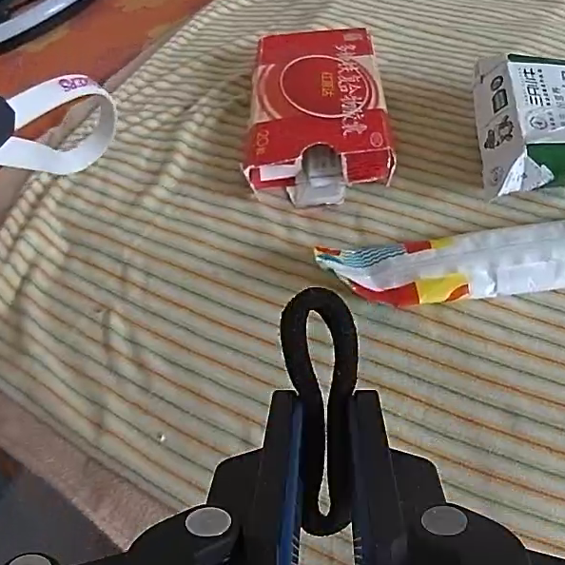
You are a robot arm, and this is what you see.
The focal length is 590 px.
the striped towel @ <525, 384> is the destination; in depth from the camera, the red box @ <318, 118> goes closer
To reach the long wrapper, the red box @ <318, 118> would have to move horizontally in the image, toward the right.
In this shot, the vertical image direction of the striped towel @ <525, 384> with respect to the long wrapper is down.
